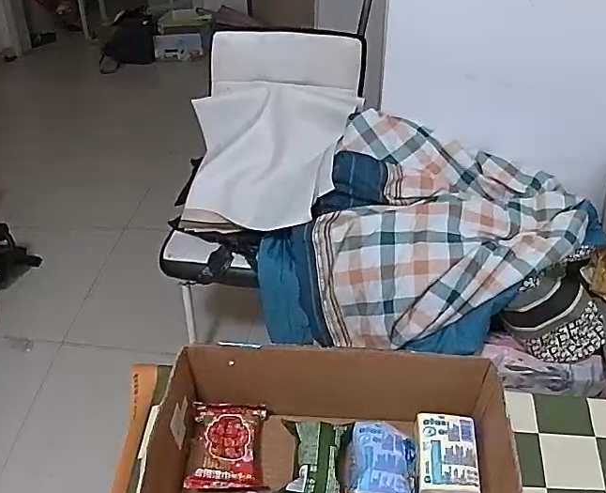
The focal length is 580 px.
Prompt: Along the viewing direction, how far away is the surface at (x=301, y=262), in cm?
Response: Maybe 126.4 cm.

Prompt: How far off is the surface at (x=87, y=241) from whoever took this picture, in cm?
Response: Approximately 217.4 cm.

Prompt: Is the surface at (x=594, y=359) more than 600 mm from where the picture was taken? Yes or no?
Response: Yes

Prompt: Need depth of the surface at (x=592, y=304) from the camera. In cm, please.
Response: It's 123.3 cm away.

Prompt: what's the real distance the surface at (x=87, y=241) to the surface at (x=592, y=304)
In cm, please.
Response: 179.3 cm

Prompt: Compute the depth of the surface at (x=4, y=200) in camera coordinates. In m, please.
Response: 2.470 m.

